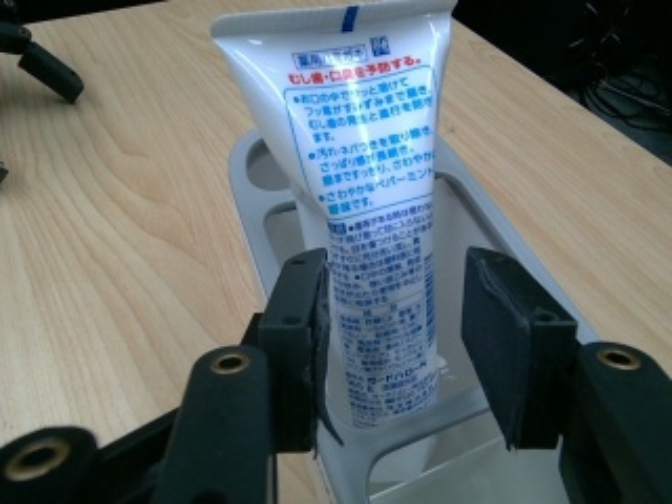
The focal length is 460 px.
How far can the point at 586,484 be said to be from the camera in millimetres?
63

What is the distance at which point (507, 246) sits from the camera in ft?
0.45

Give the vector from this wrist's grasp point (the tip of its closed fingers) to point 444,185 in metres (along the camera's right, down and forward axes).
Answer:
(0.025, -0.031, 0.054)

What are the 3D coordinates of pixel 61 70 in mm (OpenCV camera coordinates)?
(-196, -131, 337)

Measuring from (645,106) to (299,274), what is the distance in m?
2.05

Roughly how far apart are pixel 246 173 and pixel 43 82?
28.7 centimetres

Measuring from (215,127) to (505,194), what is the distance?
219 mm

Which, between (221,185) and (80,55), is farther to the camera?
(80,55)

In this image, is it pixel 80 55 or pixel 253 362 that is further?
pixel 80 55

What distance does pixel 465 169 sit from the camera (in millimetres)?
161

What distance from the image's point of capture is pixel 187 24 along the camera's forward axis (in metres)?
0.44

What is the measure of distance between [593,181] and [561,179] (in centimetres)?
2.4

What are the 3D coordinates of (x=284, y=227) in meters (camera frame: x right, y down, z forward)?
(-0.015, -0.007, 0.136)

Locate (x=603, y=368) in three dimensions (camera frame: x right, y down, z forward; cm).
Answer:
(3.9, 1.7, 6.4)

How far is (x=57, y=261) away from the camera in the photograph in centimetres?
26.7

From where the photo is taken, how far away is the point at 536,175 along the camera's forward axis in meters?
0.33

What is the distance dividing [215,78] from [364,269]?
0.33 meters

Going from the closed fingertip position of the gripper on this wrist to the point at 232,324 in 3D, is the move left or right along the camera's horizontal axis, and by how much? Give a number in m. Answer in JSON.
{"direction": "left", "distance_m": 0.069}

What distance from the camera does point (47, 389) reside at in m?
0.22

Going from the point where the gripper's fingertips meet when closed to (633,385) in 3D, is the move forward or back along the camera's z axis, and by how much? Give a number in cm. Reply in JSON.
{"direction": "back", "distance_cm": 5.2}

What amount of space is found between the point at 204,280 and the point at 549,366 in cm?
21.9

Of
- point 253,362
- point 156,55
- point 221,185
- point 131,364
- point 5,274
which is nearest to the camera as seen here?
point 253,362

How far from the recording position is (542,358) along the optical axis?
0.07 m

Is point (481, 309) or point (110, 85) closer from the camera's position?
point (481, 309)

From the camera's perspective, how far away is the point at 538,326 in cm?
6.8

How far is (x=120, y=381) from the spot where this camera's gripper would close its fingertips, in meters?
0.17

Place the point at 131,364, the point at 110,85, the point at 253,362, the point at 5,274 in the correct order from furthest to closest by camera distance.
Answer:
the point at 110,85
the point at 5,274
the point at 131,364
the point at 253,362
